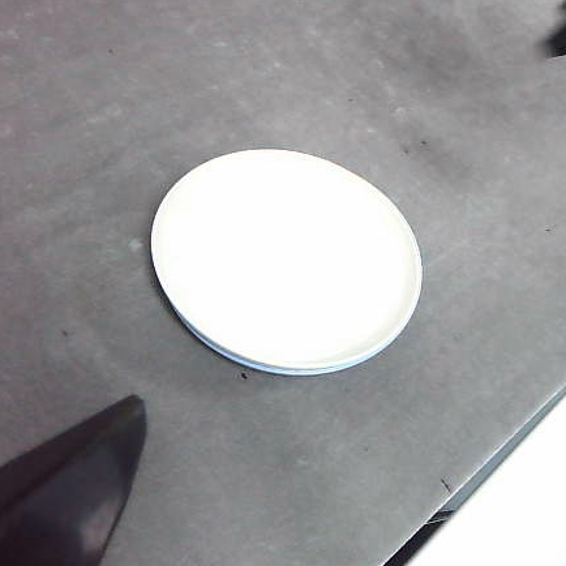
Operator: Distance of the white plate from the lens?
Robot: roughly 0.471 m
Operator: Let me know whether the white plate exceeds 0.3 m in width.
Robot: no
